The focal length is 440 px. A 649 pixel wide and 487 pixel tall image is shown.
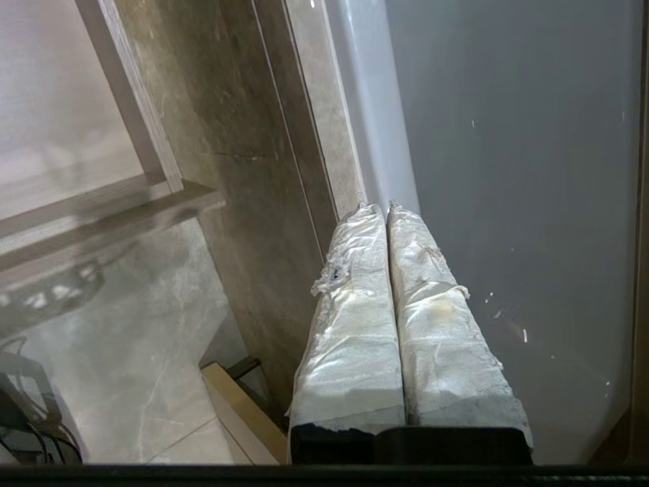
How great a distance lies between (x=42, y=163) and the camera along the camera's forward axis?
1.998 feet

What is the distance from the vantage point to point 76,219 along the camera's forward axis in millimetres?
547

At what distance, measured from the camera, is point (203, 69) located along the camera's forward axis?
2.133ft

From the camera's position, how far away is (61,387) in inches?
36.55

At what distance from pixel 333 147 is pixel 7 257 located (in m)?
0.386

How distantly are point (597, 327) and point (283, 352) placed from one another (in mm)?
794

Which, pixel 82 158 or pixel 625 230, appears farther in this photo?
pixel 625 230

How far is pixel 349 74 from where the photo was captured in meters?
0.444

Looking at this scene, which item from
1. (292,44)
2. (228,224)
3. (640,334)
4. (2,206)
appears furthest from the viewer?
(640,334)

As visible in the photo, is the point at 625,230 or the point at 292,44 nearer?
the point at 292,44

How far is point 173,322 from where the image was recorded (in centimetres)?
103.9

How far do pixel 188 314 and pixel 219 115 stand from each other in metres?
0.556

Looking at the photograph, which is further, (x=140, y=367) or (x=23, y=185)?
(x=140, y=367)

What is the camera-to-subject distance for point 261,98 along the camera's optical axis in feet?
1.783

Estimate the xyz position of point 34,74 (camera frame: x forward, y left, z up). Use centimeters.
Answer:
(58.2, 37.7, 21.9)

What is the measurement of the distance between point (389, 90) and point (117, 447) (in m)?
1.002

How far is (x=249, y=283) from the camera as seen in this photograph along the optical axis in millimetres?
899

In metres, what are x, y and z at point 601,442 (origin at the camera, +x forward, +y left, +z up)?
(1.228, -0.807, -0.579)

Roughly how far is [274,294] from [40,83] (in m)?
0.468

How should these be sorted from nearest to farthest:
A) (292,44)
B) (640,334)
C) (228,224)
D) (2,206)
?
(292,44) < (2,206) < (228,224) < (640,334)

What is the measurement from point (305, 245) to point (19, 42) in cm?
44.2

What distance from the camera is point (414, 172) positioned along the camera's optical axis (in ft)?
1.706

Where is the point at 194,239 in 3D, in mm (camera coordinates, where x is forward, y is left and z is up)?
(1030, 302, 10)
